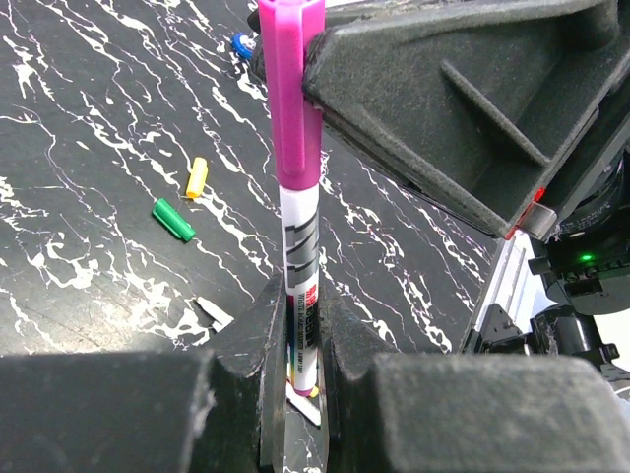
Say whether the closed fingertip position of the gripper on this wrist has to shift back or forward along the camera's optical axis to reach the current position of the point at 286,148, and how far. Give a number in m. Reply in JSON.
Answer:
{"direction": "back", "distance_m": 0.064}

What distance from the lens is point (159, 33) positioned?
42.8cm

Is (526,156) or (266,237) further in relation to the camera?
(266,237)

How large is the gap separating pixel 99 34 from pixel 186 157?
153 mm

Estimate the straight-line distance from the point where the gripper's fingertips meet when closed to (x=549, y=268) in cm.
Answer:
16.8

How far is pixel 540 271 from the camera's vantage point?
0.24m

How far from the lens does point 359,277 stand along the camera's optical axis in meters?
0.43

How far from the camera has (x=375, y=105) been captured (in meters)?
0.08

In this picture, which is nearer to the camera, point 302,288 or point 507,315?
point 302,288

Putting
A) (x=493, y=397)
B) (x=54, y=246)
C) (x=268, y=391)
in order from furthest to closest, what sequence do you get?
1. (x=54, y=246)
2. (x=268, y=391)
3. (x=493, y=397)

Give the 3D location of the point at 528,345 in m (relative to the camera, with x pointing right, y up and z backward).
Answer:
(0.250, -0.121, -0.435)

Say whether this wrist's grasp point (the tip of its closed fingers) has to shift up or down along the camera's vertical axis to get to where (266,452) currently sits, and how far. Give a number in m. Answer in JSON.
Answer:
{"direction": "down", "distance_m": 0.022}

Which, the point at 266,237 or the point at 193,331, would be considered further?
the point at 266,237

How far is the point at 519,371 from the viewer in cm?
3.3

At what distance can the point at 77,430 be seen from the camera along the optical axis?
31 mm

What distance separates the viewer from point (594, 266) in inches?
8.36

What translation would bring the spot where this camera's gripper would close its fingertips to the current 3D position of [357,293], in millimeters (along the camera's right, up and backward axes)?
(55, -40, -269)

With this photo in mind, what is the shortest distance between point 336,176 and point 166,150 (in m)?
0.21

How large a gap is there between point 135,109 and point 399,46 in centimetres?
35.0

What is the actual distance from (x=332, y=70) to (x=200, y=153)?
0.34m

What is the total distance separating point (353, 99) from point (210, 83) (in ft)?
1.34

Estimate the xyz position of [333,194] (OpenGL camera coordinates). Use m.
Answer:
(0.030, 0.054, -0.469)

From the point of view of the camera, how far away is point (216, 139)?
0.40 meters

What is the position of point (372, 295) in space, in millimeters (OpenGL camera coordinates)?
(71, -62, -430)

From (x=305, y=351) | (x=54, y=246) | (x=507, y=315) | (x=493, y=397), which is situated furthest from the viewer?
(x=507, y=315)

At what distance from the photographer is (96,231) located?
29.4 centimetres

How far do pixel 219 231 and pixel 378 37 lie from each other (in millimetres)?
300
